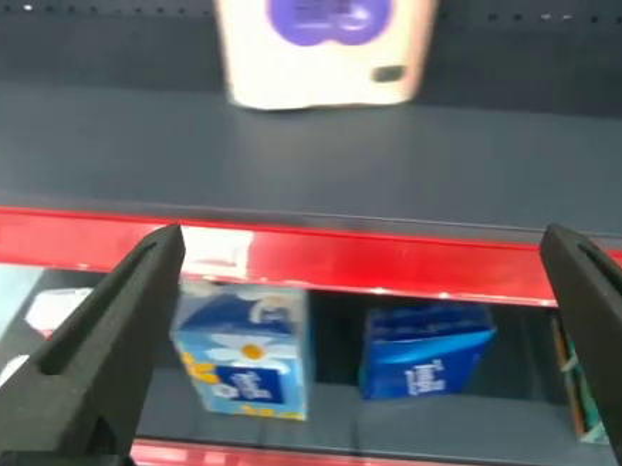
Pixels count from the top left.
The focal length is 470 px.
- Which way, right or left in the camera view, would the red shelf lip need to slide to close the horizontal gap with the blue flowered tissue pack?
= right
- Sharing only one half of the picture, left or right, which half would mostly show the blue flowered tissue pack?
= right
